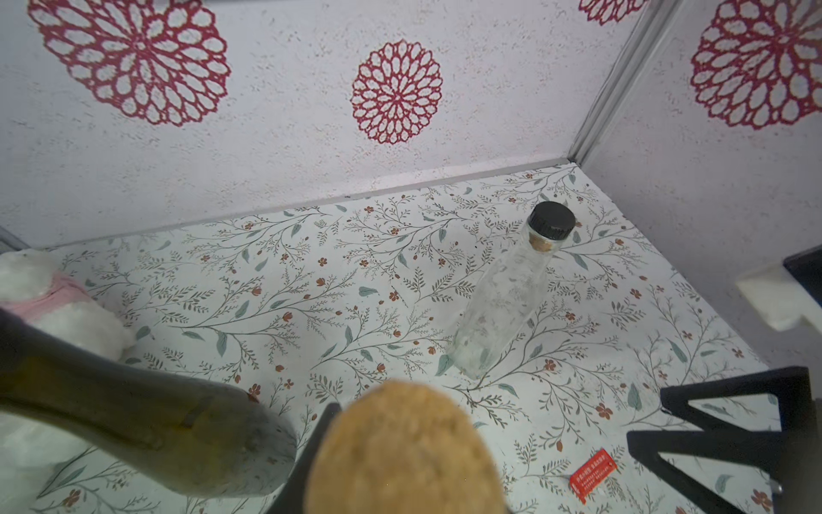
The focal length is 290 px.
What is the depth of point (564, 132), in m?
0.680
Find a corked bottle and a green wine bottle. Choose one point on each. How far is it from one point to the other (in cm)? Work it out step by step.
Corked bottle: pixel (509, 293), depth ≈ 26.7 cm
Green wine bottle: pixel (189, 431), depth ≈ 18.5 cm
Offset across the image ≈ 25.1 cm
Depth offset = 26.7 - 18.5 = 8.2 cm
Distance = √(offset across the image² + depth offset²) = √(25.1² + 8.2²) = 26.4 cm
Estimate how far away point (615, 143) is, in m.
0.613
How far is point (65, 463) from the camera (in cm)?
34.2
